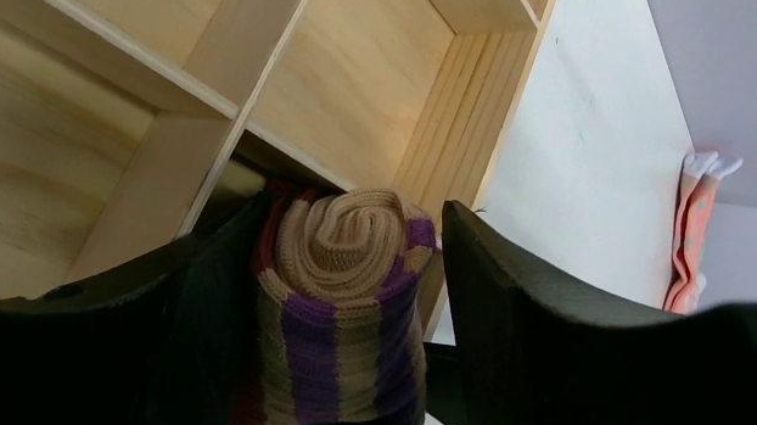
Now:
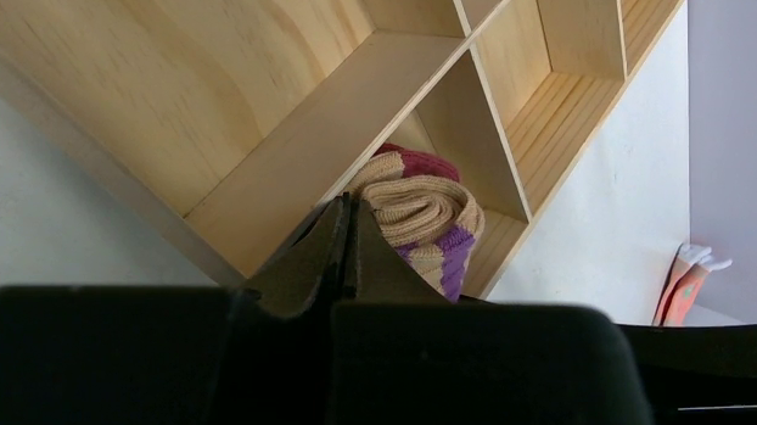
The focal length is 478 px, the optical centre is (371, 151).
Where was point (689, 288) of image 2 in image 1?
[703, 200]
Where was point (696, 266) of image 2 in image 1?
[705, 176]
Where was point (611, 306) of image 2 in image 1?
[617, 257]
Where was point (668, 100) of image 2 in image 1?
[626, 21]
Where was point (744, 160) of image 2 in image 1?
[730, 58]
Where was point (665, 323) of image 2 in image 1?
[685, 240]
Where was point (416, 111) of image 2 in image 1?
hidden
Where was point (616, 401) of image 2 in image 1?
on the gripper
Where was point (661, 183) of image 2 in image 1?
[642, 110]
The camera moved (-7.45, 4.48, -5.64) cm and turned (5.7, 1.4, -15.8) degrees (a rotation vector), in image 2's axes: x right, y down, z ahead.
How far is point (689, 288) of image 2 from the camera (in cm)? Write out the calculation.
Match in image 1: (703, 200)
Lens distortion: small
Corrected for the turn = (703, 200) rotated by (-5.7, -1.4, 15.8) degrees = (662, 335)
Disparity in y = 335 − 288 = 47 px
Pixels from centre = 335 − 151 = 184 px
Depth = (focal length × move down − pixels from centre × move ahead) ÷ disparity = (478 × 4.48 − 184 × (-5.64)) ÷ 47 = (2141.44 − (-1037.76)) ÷ 47 = 3179.2 ÷ 47 = 67.6 cm
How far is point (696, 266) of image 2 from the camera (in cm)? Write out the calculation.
Match in image 1: (705, 176)
Lens distortion: small
Corrected for the turn = (705, 176) rotated by (-5.7, -1.4, 15.8) degrees = (668, 312)
Disparity in y = 312 − 266 = 46 px
Pixels from centre = 312 − 151 = 161 px
Depth = (focal length × move down − pixels from centre × move ahead) ÷ disparity = (478 × 4.48 − 161 × (-5.64)) ÷ 46 = (2141.44 − (-908.04)) ÷ 46 = 3049.48 ÷ 46 = 66.3 cm
